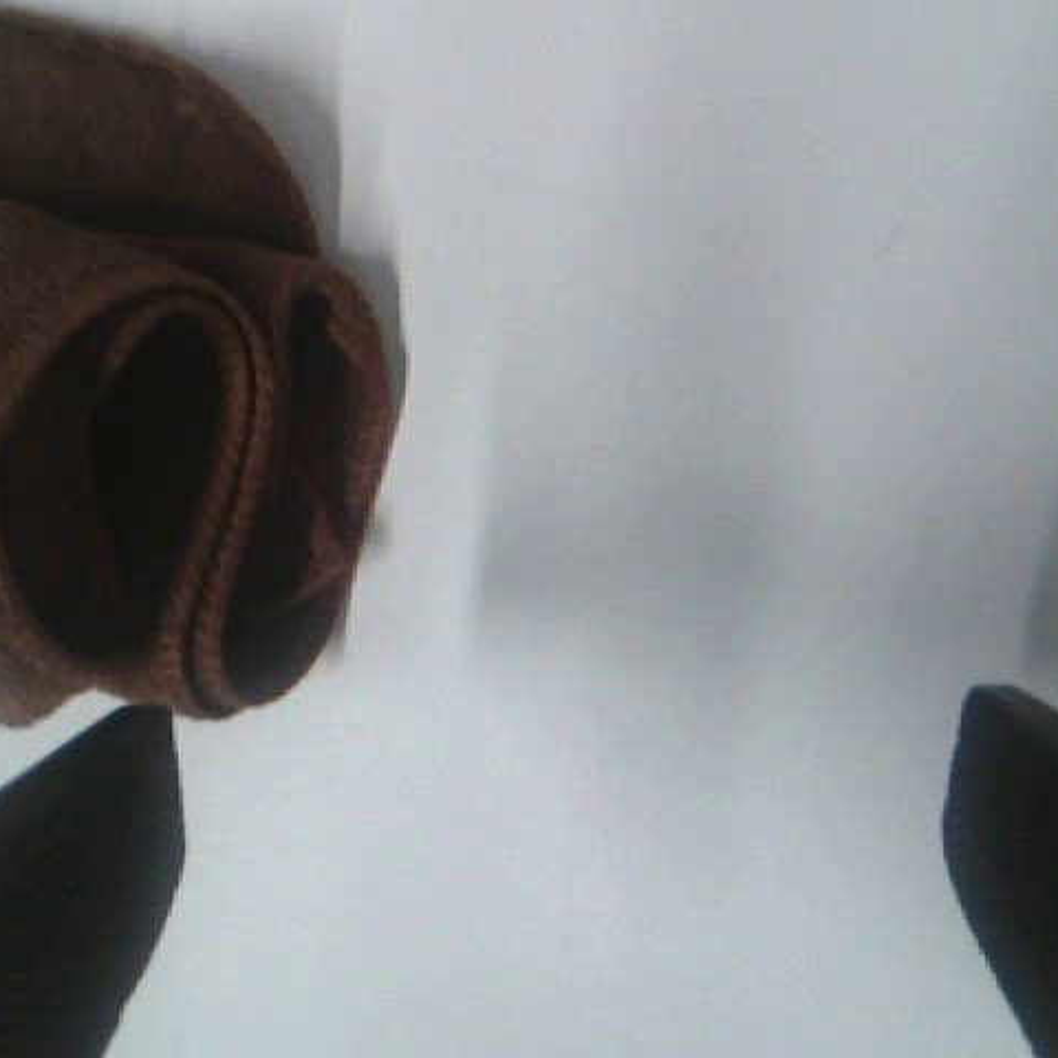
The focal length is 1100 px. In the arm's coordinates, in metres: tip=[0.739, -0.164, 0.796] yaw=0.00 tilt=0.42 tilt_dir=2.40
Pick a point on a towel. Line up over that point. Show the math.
Towel: at (122, 408)
Spot straight below the gripper: (642, 678)
Gap right in the picture ≈ -0.070 m
Gap up in the picture ≈ 0.039 m
Picture right, in the arm's axes = (cos(yaw), sin(yaw)) = (cos(0.00), sin(0.00)) = (1.000, 0.000)
Picture up, in the arm's axes = (-sin(yaw), cos(yaw)) = (0.000, 1.000)
Move = gap right × picture right + gap up × picture up = -0.070 × (1.000, 0.000) + 0.039 × (0.000, 1.000) = (-0.070, 0.039) m
Goal = tip + move = (0.739, -0.164) + (-0.070, 0.039) = (0.669, -0.125) m
Distance to move = √((-0.070)² + 0.039²) = 0.080 m
Lined up already (within 0.02 m)? 0.080 ≥ 0.02, so no
